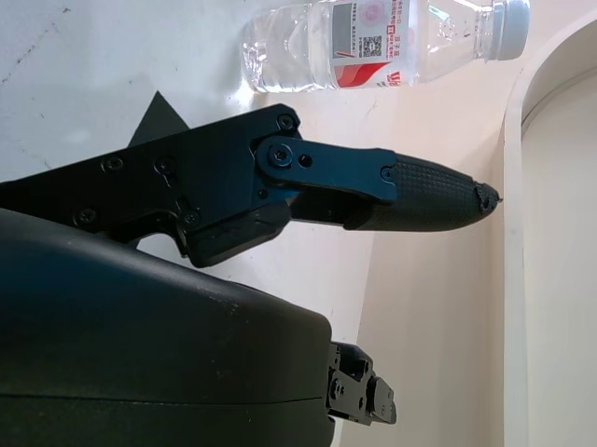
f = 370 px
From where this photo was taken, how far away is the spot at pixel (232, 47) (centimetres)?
It's roughly 23.0 centimetres from the lens.

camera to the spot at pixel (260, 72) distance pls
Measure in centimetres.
I'd estimate 24.8 centimetres.

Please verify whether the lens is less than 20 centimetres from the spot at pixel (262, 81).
nope

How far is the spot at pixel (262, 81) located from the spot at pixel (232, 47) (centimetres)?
It comes to 3.0 centimetres.

